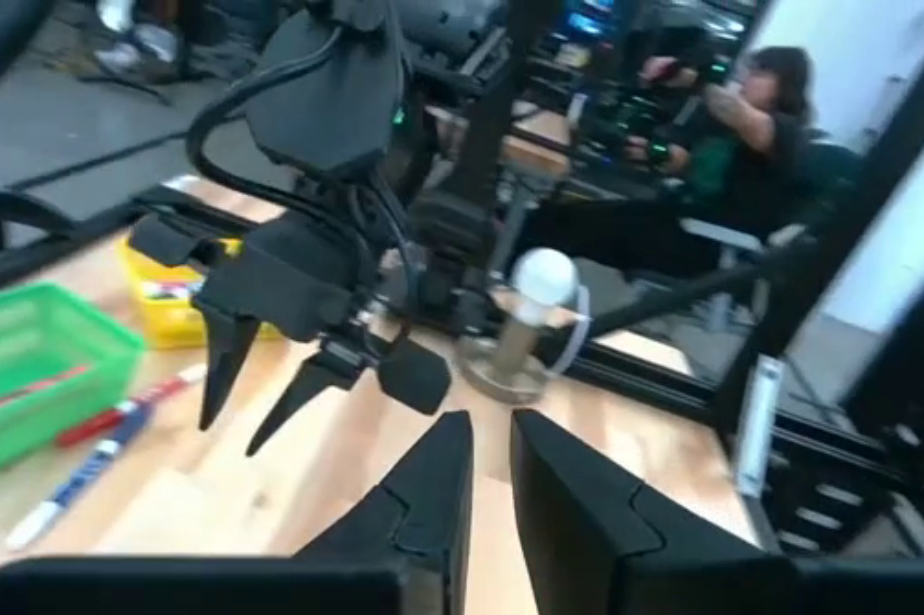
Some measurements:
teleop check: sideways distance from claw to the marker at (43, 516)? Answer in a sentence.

The lateral shift required before the jaws line up with the marker at (43, 516) is 9.9 in left.

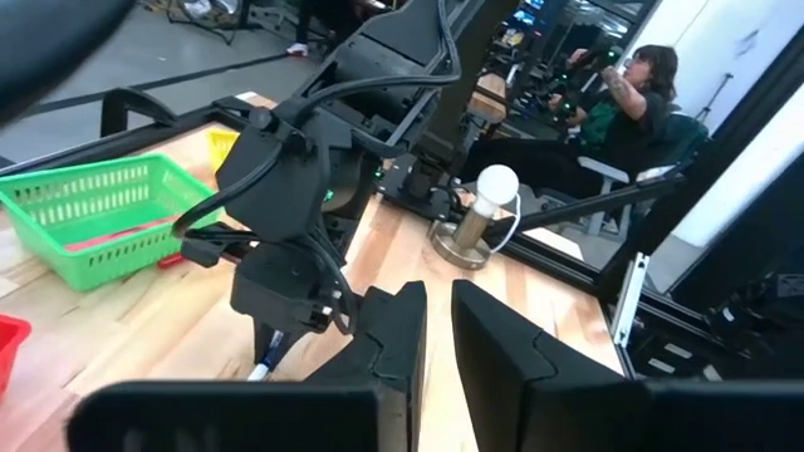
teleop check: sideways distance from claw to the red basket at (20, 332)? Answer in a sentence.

The lateral shift required before the jaws line up with the red basket at (20, 332) is 9.6 in left.

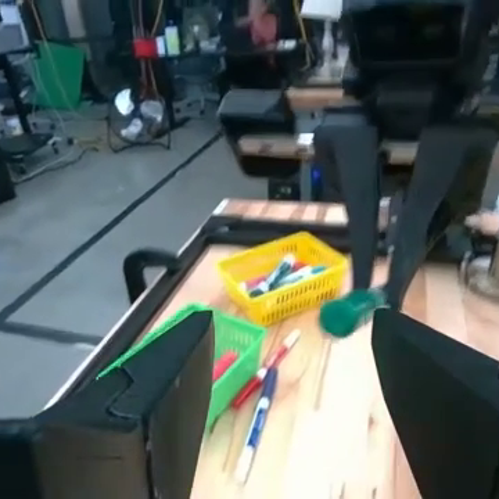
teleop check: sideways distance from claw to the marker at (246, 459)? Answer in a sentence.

The lateral shift required before the jaws line up with the marker at (246, 459) is 0.8 in left.

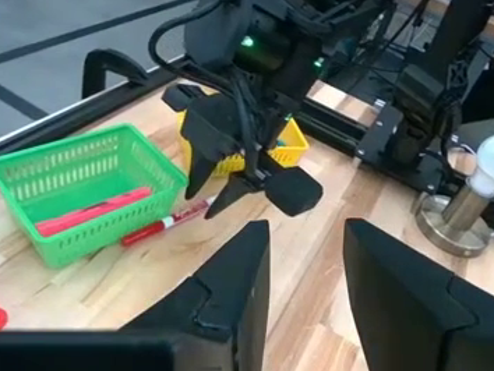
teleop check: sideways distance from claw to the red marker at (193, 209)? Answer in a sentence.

The lateral shift required before the jaws line up with the red marker at (193, 209) is 3.7 in left.

